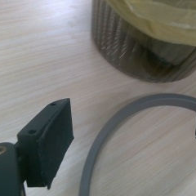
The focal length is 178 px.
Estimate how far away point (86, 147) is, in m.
0.17
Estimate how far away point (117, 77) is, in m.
0.22
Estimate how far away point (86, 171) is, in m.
0.16
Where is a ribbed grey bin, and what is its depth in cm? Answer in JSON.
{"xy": [148, 57], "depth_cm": 18.9}
